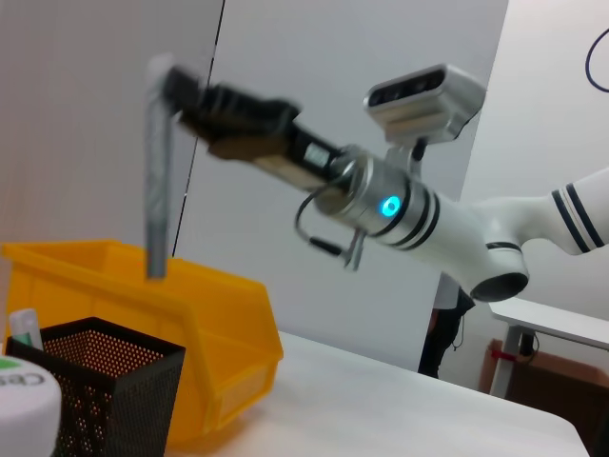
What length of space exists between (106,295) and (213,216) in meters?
0.457

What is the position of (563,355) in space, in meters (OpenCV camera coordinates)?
(1.261, 0.593, 2.781)

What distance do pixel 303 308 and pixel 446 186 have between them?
27.9cm

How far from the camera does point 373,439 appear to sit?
1.866 feet

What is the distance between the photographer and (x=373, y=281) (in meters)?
0.856

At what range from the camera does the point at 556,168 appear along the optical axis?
2552 millimetres

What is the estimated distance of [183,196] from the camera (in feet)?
2.991

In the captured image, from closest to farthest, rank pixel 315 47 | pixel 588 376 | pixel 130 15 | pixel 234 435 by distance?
pixel 234 435, pixel 130 15, pixel 315 47, pixel 588 376

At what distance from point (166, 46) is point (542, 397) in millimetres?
2131

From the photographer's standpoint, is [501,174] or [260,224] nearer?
[260,224]

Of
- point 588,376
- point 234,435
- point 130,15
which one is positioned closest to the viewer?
point 234,435

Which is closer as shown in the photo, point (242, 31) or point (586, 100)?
point (242, 31)

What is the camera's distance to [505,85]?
259.2 centimetres

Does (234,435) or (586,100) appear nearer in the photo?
(234,435)

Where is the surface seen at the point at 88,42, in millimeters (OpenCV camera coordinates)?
(-222, -199, 618)

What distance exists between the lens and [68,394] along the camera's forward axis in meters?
0.304

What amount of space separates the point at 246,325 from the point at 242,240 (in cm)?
34.9

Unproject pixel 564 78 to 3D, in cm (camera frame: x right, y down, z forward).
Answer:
(115.1, -66.0, 253.1)

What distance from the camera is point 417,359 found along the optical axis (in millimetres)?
850

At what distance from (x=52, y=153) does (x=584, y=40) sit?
2519mm

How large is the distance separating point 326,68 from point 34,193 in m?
0.450

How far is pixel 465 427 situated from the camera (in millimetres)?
649

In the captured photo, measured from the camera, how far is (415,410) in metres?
0.665
